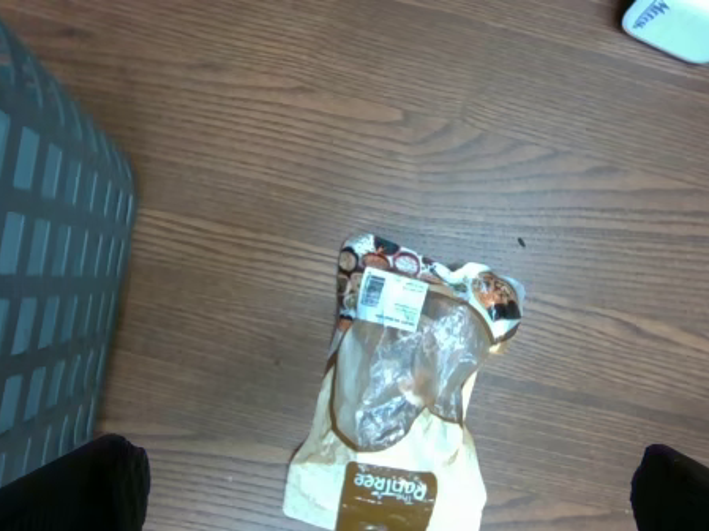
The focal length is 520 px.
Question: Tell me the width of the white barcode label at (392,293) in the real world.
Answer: Around 4.6 centimetres, I'd say.

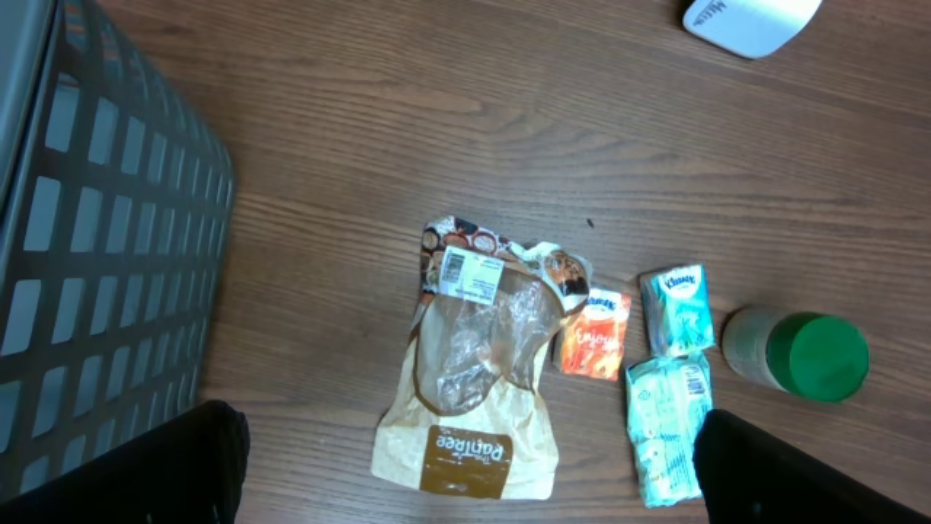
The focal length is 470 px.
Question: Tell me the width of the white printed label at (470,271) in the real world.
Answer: Around 4.8 centimetres, I'd say.

